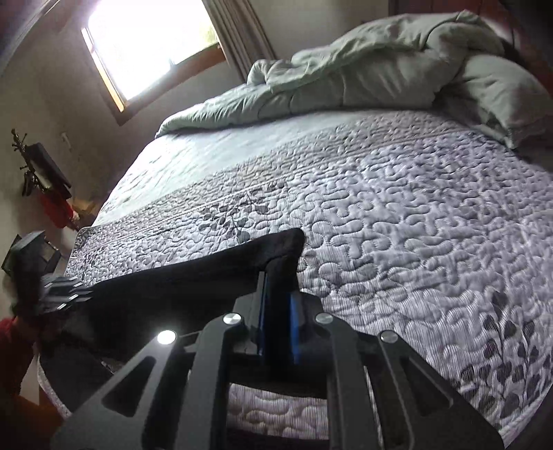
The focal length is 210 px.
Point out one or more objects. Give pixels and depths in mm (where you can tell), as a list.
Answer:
- grey quilted bedspread (414, 224): 223 mm
- pants (194, 280): 151 mm
- bright window (148, 41)
- rumpled pale green duvet (380, 69): 386 mm

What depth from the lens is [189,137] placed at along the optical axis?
101.9 cm

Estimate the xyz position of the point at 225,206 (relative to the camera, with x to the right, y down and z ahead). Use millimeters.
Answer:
(-106, -45, 418)

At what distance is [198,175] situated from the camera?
2.021 feet

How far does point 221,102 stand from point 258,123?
1.201 feet

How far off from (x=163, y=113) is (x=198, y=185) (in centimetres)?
178.0

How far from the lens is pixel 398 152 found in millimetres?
321

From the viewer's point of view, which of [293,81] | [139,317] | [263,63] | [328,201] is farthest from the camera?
[263,63]

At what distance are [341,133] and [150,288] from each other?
46.2 centimetres

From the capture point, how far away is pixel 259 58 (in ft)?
4.22

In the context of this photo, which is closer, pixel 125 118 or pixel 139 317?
pixel 139 317

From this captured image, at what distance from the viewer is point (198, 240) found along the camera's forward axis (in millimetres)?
365

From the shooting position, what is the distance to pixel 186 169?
70.1cm

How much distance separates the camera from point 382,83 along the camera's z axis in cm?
41.1

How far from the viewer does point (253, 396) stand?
0.16m

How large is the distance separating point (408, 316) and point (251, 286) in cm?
15.0

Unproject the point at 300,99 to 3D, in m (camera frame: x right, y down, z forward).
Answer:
(0.070, -0.422, 0.602)

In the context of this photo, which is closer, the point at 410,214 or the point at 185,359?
the point at 185,359
